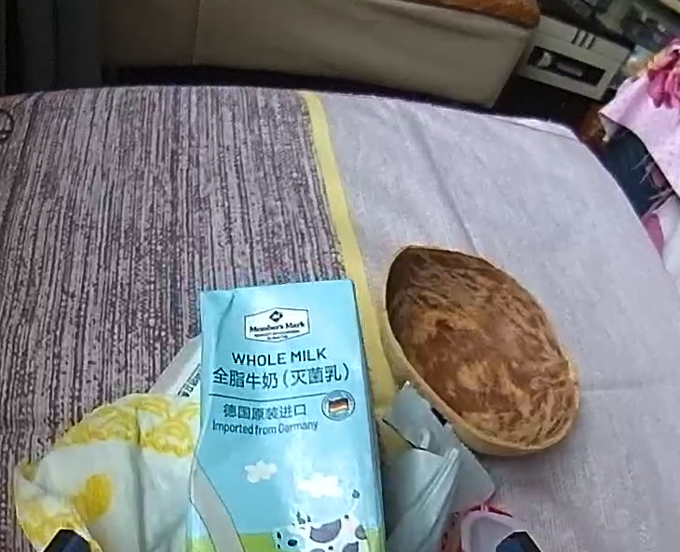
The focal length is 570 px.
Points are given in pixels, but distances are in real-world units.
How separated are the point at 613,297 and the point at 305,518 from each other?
280mm

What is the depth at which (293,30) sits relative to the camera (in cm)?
97.8

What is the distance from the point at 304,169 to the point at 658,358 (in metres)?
0.241

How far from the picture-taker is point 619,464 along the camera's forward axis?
0.833 feet

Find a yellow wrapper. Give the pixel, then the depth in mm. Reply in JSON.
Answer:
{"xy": [109, 479], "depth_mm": 155}

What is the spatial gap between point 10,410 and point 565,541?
0.242 m

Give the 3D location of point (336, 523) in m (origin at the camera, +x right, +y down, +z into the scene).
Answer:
(0.000, 0.059, 0.128)

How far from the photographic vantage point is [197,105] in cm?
33.7

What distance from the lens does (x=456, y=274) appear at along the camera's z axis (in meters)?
0.275

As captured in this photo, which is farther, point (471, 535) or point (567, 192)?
point (567, 192)

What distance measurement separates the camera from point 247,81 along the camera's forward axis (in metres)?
1.084

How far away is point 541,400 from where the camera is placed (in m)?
0.250

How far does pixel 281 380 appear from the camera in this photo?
0.153 metres

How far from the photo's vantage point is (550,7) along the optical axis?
54.72 inches

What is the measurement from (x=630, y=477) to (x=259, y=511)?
21.1 centimetres

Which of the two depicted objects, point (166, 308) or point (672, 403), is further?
point (672, 403)

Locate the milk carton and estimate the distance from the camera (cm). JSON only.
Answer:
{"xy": [285, 497], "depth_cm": 13.2}

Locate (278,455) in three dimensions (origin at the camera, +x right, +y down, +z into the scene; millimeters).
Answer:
(-15, 45, 139)

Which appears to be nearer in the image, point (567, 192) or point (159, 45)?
point (567, 192)
